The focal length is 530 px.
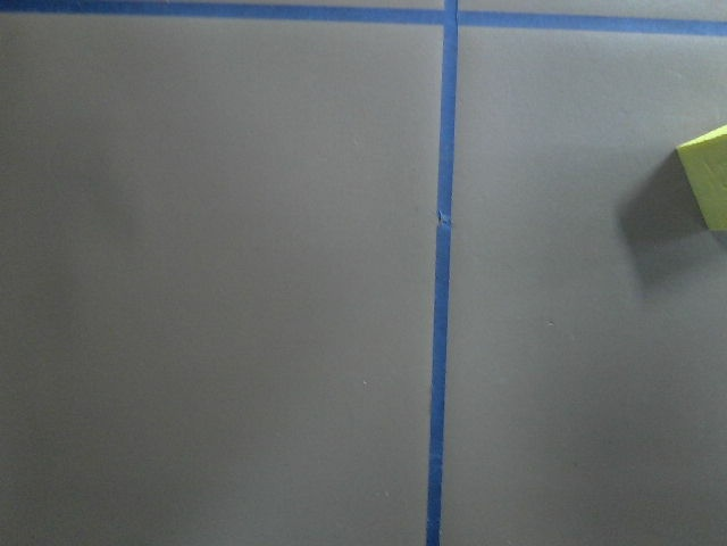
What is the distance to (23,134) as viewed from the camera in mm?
354

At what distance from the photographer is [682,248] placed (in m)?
0.362

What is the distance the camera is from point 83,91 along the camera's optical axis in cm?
35.3

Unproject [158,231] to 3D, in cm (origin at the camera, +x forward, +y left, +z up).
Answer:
(35.9, 13.9, 3.0)

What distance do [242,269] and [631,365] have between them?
0.277 m

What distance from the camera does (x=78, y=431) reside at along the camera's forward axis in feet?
1.204

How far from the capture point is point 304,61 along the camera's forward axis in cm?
35.3

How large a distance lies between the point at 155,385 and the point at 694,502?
1.274ft

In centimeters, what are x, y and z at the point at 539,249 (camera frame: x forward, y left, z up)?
(36.1, -12.0, 1.8)

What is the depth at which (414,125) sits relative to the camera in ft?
1.166

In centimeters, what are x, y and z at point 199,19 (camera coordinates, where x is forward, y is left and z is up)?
(35.1, 10.9, 17.0)

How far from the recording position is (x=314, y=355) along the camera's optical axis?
0.365 m

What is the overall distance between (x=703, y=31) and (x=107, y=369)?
46.6 cm

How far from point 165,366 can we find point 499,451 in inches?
9.42

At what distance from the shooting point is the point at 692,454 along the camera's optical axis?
370 millimetres

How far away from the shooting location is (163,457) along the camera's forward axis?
369 mm

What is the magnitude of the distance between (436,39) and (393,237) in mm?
134

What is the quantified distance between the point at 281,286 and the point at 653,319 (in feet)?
0.846
